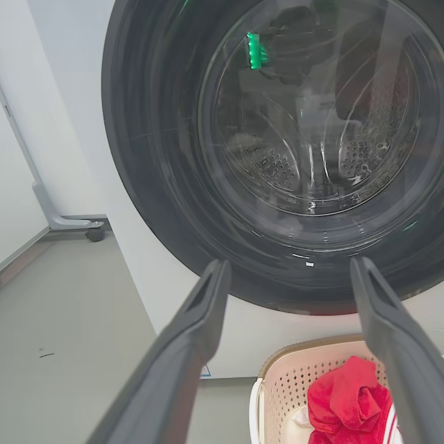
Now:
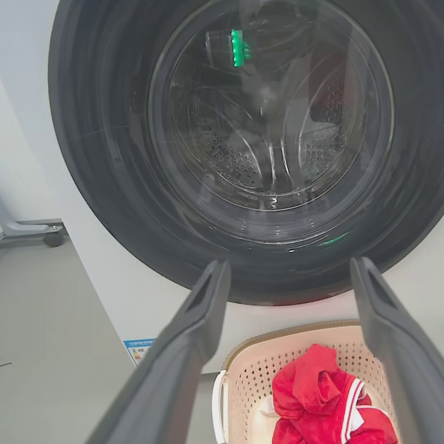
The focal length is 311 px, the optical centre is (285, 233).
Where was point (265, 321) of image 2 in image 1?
[302, 329]
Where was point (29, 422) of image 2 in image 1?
[69, 416]
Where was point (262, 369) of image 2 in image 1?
[297, 378]
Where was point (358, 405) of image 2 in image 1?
[400, 423]
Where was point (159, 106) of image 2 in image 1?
[207, 108]
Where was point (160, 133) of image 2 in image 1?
[207, 135]
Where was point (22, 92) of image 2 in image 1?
[75, 93]
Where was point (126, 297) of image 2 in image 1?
[165, 297]
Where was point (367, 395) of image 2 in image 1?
hidden
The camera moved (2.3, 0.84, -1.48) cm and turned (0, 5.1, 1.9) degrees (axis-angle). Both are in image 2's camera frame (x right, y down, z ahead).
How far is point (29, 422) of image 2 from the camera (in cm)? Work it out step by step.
Same point in image 1: (69, 416)
Lens distortion: too large to triangulate
Depth ≈ 44.7 cm
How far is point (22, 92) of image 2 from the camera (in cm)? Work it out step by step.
Same point in image 1: (75, 93)
Lens distortion: too large to triangulate
Depth ≈ 33.6 cm
